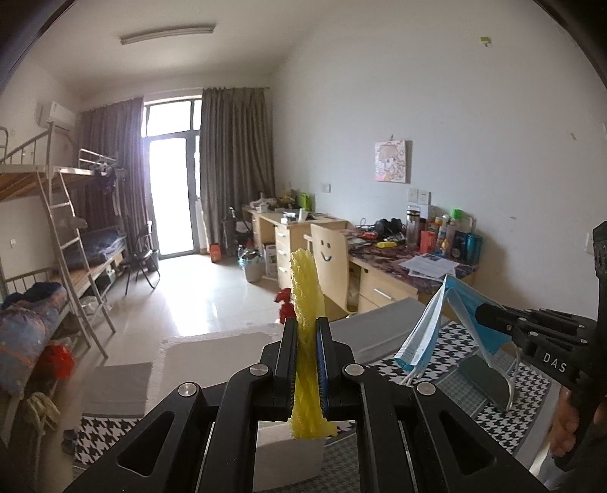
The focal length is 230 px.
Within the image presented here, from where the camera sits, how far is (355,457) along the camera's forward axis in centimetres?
24.5

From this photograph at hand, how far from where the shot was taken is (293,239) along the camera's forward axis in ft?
6.066

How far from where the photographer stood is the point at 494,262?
91.3 cm

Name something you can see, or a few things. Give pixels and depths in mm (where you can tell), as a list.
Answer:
- yellow foam net [306,303]
- tabletop [527,393]
- mask [436,322]: 163 mm

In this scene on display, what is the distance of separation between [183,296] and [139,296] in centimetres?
61.1

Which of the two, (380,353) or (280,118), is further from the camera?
(280,118)

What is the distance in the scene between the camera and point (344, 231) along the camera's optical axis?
159.7 cm

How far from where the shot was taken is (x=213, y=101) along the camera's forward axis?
278.3cm

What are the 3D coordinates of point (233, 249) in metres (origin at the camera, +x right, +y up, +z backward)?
(-1.035, 0.211, -3.248)

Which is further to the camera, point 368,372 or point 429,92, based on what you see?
point 429,92

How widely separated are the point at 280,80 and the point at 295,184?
180.8cm

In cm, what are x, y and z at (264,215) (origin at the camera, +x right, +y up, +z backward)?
(-44.3, 53.2, -246.7)

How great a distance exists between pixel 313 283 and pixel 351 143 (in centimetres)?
198.2

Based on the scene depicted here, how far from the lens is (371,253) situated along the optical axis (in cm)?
113.4

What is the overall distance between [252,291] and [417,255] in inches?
68.92

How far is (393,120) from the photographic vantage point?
1311 millimetres

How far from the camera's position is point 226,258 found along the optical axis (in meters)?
3.355

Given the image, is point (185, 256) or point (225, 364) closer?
point (225, 364)
